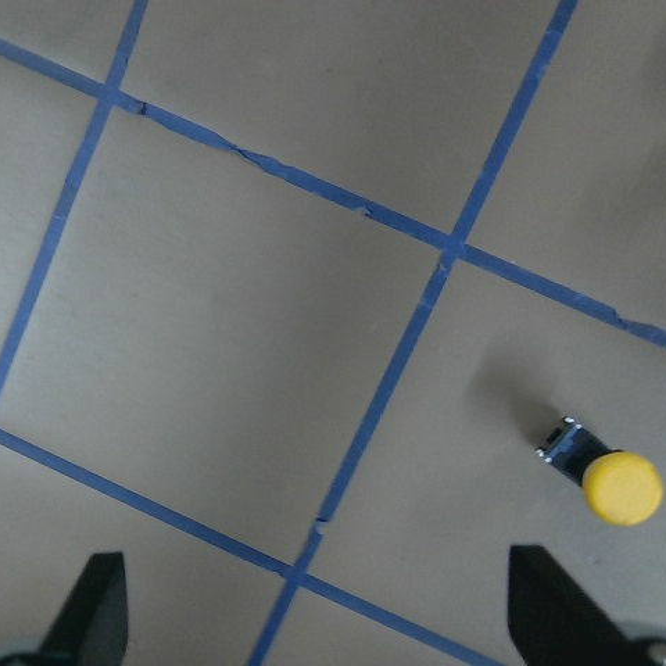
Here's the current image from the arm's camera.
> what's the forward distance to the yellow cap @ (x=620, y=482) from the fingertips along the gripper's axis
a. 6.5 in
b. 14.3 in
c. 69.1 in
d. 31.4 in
a.
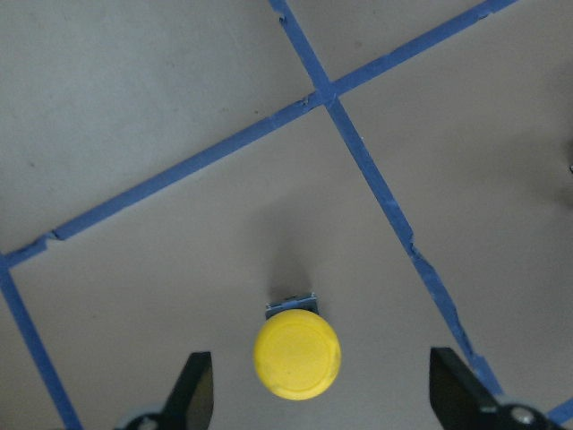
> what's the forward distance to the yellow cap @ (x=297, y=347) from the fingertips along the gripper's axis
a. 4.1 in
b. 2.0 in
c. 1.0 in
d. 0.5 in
c.
